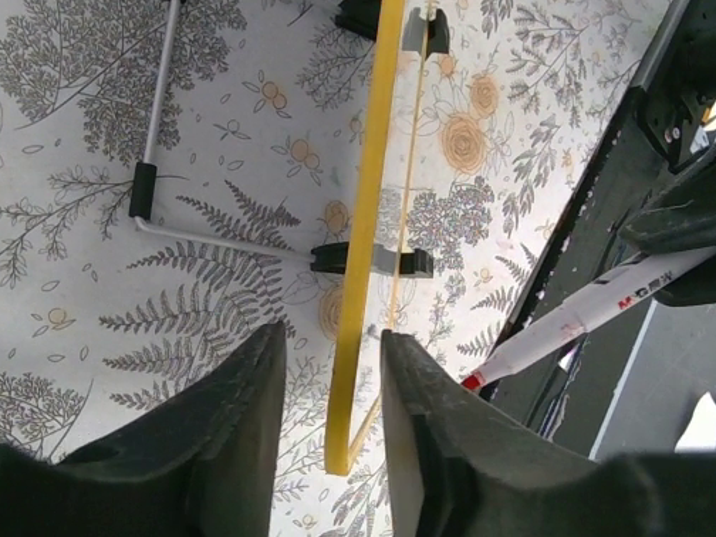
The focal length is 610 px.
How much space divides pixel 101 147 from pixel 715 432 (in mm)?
595

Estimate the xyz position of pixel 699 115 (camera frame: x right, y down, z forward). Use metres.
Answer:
(0.319, -0.143, 0.576)

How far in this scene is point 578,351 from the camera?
48.3 centimetres

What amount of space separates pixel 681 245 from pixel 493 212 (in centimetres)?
29.7

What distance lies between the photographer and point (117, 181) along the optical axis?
293 mm

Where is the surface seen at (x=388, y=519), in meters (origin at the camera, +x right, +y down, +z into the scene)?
(0.019, 0.157, 0.382)

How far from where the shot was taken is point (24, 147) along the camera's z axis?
271mm

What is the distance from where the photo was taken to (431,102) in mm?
406

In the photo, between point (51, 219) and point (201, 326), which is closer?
point (51, 219)

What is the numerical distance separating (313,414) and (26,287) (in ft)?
0.546

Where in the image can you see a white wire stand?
(152, 108)

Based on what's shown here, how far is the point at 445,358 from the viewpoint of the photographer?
0.410 meters

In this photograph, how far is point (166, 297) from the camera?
30.6cm

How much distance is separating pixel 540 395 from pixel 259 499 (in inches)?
15.60

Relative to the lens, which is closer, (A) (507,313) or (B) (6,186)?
(B) (6,186)

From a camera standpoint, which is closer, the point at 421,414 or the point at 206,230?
the point at 421,414

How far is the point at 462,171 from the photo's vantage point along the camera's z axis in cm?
42.0

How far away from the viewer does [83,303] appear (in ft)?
0.930
